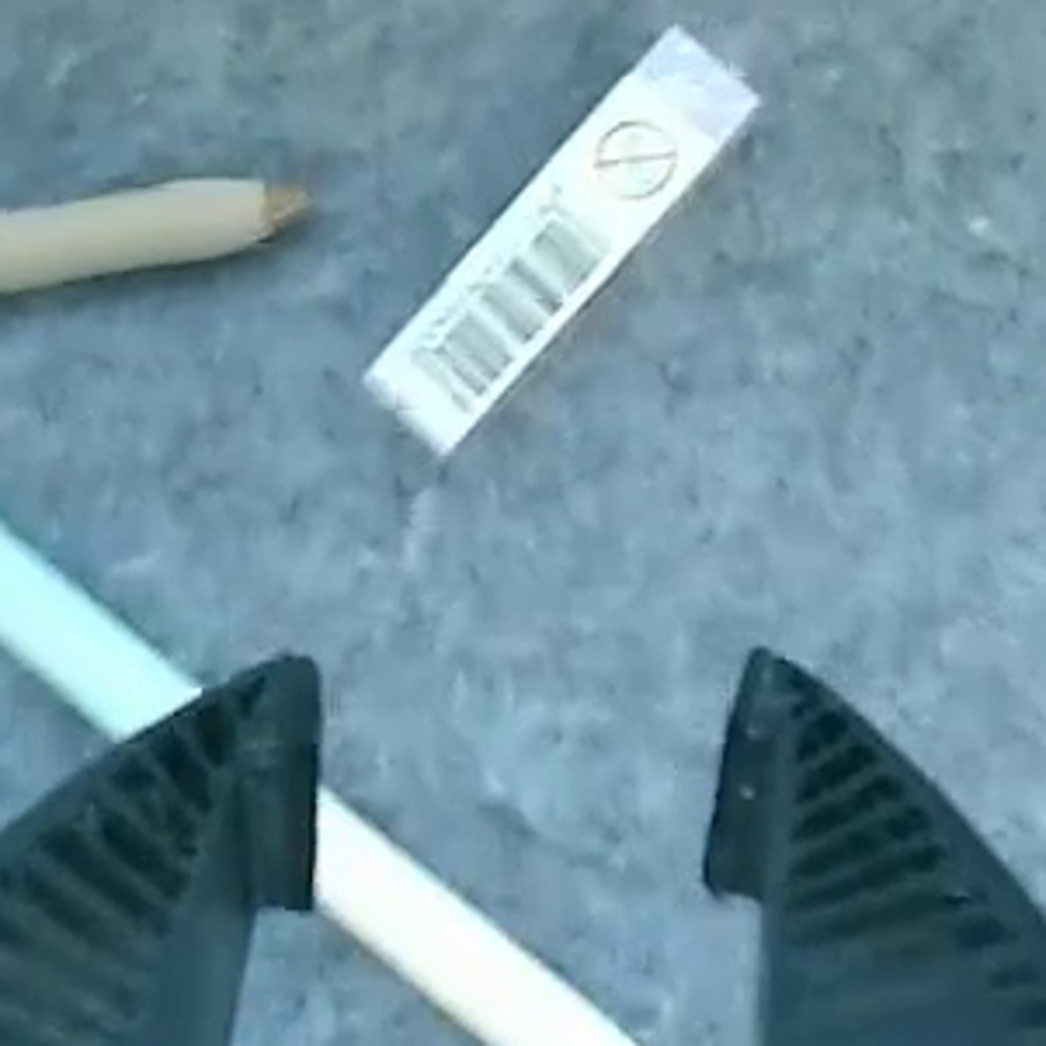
object width the small white barcoded box at 679,105 ... 0.016 metres
the small white barcoded box at 679,105 tip-to-tip length ... 0.061 metres
sensor-to-small white barcoded box at 679,105 distance ... 0.198 metres
